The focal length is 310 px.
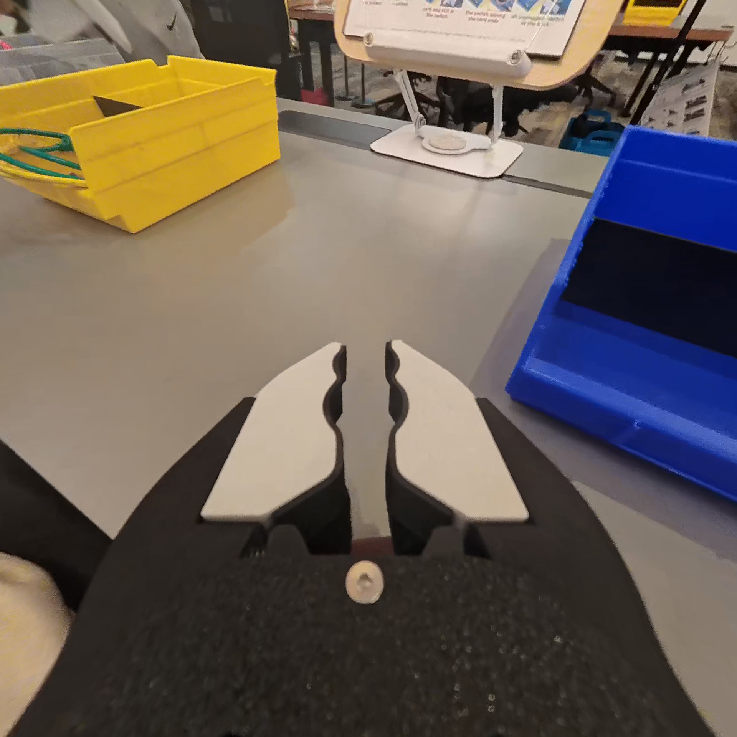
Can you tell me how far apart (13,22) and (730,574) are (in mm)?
1628

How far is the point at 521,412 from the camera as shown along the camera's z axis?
8.64 inches

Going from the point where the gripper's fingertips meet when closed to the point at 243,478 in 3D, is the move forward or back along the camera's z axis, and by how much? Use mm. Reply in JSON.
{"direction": "back", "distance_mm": 74}

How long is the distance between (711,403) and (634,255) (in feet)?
0.392

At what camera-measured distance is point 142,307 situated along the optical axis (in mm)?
283

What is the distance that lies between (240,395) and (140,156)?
29.7 cm

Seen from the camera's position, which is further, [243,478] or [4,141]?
[4,141]

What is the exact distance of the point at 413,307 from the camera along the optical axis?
0.286 meters

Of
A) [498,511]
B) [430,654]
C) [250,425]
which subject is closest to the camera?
[430,654]

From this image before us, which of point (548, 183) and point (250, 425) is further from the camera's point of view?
point (548, 183)

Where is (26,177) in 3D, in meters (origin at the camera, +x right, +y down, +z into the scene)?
(-0.332, -0.186, 0.300)

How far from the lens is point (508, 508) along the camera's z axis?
6.4 cm

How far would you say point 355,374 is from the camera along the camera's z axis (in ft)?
0.783

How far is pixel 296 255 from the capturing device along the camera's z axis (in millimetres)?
335

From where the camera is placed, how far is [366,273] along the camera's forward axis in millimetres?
317

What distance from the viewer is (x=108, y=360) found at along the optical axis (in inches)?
9.61

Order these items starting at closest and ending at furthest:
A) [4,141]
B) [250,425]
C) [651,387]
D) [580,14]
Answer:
[250,425], [651,387], [580,14], [4,141]

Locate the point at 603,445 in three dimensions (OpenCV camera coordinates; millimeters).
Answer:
(155, 51, 204)

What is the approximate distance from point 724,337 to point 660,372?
0.189ft

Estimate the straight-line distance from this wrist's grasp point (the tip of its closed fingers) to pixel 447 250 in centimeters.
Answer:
25.1

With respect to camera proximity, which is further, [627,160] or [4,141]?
[4,141]

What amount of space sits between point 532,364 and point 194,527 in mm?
179

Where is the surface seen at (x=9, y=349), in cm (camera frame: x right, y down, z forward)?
(-29.1, -1.5, 25.0)

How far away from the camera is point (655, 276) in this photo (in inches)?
9.28

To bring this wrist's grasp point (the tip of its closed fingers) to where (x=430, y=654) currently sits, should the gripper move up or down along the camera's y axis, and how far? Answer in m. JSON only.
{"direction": "down", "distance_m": 0.049}

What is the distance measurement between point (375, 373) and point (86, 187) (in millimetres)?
350

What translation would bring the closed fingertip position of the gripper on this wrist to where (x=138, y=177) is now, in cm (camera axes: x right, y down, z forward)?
(-24.5, -19.4, 18.7)
